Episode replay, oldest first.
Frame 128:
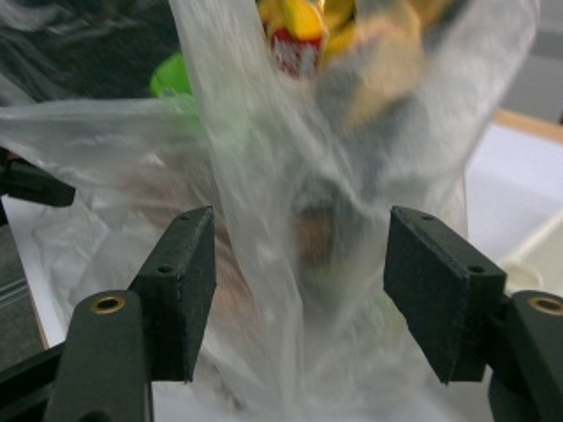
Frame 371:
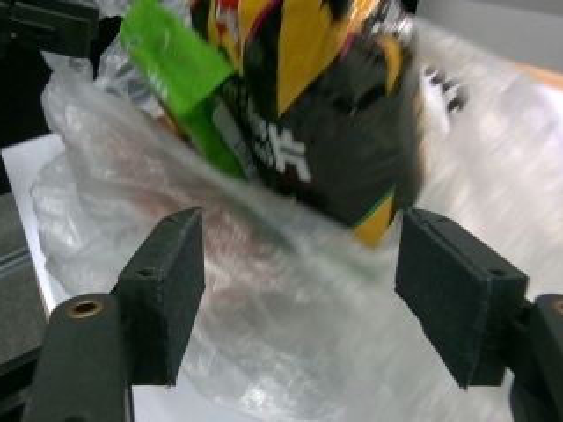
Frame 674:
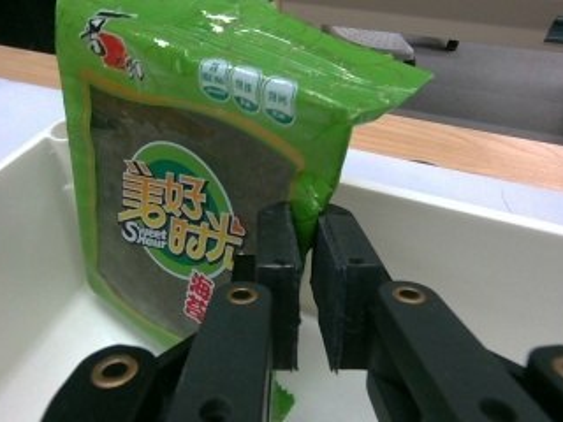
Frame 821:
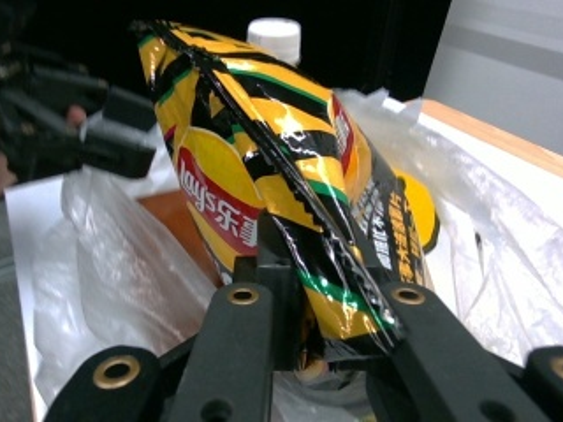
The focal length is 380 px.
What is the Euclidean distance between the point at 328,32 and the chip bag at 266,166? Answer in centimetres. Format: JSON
{"result_cm": 142.3}
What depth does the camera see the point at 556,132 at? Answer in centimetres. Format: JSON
{"result_cm": 128.0}
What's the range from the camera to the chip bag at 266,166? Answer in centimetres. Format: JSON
{"result_cm": 8.9}
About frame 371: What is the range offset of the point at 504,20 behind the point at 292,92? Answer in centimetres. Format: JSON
{"result_cm": 117.1}
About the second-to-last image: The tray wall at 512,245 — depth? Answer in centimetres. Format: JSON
{"result_cm": 12.8}
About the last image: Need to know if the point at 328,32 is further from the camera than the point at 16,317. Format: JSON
{"result": true}
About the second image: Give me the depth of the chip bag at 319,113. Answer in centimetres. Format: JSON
{"result_cm": 12.9}
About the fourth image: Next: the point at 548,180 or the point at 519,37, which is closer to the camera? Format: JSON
{"result": "point at 548,180"}
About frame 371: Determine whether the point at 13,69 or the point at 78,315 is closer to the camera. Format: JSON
{"result": "point at 78,315"}
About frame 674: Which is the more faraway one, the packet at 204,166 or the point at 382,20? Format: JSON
{"result": "point at 382,20"}
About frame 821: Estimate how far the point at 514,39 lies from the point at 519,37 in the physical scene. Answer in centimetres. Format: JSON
{"result_cm": 1.7}
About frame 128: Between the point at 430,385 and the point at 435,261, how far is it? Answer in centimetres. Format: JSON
{"result_cm": 16.1}
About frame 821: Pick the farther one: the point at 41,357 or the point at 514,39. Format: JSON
{"result": "point at 514,39"}
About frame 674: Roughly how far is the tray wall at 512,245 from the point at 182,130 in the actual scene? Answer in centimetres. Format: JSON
{"result_cm": 11.1}
